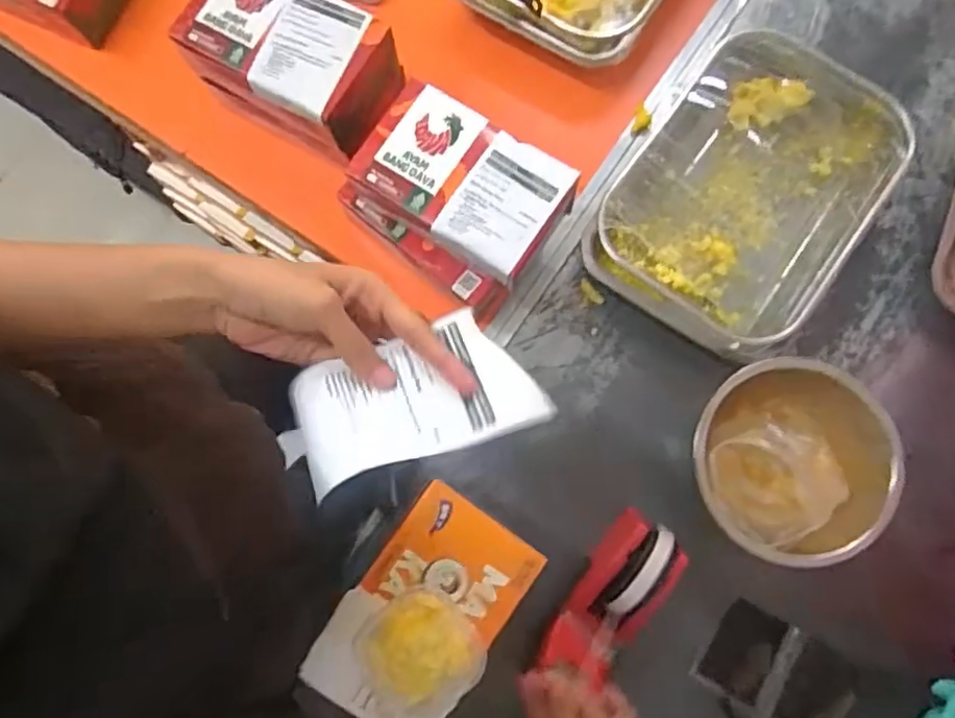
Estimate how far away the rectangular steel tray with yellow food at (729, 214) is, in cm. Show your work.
Edge pixels: (836, 61), (663, 322)
Actual size: about 31.3 cm
Size in the image = sqrt((836 - 663)^2 + (322 - 61)^2) = 313 px
Focal length: about 650 px
Distance = focal length * actual size / size in the image = 650 * 31.3 / 313 = 65.0 cm
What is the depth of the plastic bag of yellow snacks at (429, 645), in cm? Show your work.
Edge pixels: (355, 649), (486, 649)
Actual size: about 9.6 cm
Size in the image = 486 - 355 = 131 px
Distance = focal length * actual size / size in the image = 650 * 9.6 / 131 = 47.6 cm
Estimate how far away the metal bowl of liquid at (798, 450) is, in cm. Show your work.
Edge pixels: (693, 461), (903, 461)
Actual size: about 19.1 cm
Size in the image = 903 - 693 = 210 px
Distance = focal length * actual size / size in the image = 650 * 19.1 / 210 = 59.1 cm
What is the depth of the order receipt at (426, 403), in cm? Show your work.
Edge pixels: (310, 479), (546, 393)
Actual size: about 14.4 cm
Size in the image = sqrt((546 - 310)^2 + (479 - 393)^2) = 251 px
Distance = focal length * actual size / size in the image = 650 * 14.4 / 251 = 37.3 cm
